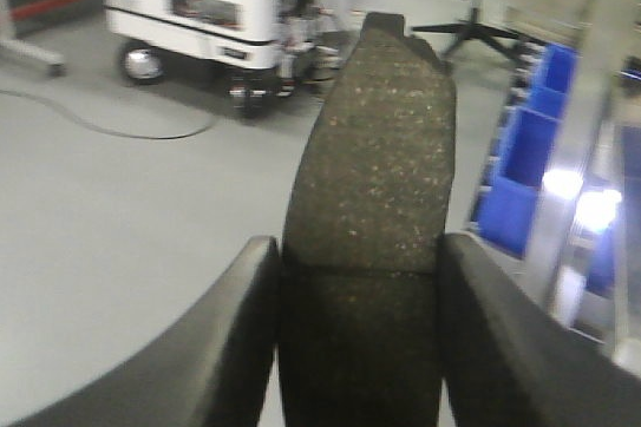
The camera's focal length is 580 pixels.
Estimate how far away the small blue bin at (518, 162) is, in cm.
120.7
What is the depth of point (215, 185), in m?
1.891
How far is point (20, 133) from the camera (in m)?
2.049
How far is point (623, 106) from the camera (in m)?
0.737
